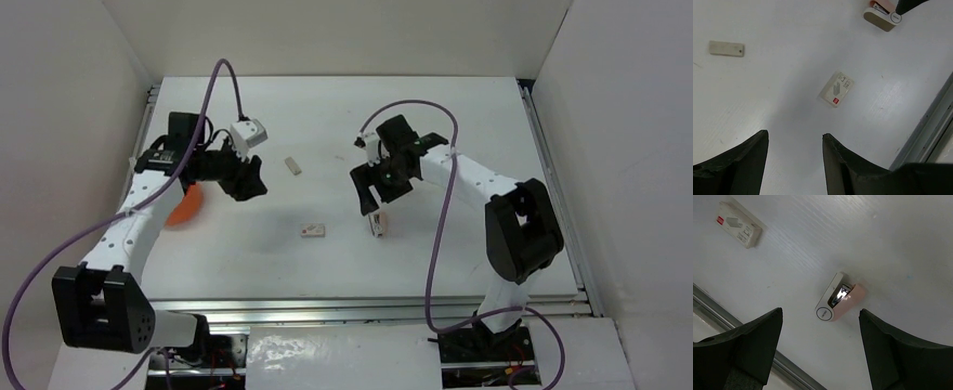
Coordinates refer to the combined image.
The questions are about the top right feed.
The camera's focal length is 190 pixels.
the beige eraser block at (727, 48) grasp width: 0.022 metres
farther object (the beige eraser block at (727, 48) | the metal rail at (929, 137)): The metal rail
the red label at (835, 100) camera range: 0.317 metres
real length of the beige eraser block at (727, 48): 0.057 metres
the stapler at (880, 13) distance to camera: 0.317 metres
